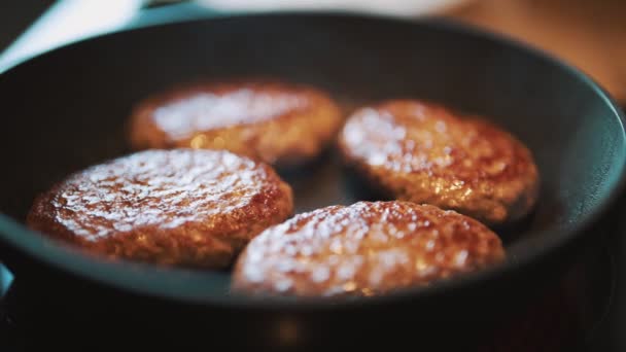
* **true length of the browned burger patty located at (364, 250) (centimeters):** 9.5
